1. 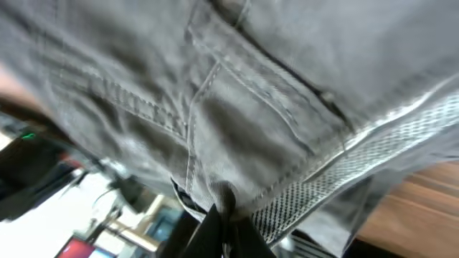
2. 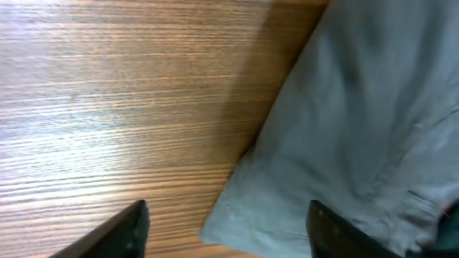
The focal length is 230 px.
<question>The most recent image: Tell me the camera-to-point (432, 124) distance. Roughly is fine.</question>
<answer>Approx. 228 millimeters.</answer>
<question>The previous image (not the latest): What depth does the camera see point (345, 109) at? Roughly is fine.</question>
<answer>Approx. 107 millimeters.</answer>
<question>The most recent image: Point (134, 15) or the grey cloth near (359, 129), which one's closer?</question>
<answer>Point (134, 15).</answer>
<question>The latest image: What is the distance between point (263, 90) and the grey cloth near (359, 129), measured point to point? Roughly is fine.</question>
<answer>Approx. 99 millimeters.</answer>
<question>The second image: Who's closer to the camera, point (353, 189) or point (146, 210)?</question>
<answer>Point (146, 210).</answer>
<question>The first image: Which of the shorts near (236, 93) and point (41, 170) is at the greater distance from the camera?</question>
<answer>Point (41, 170).</answer>
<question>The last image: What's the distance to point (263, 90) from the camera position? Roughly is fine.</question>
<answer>Approx. 168 millimeters.</answer>
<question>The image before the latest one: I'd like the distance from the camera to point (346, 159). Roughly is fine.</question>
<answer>Approx. 115 millimeters.</answer>
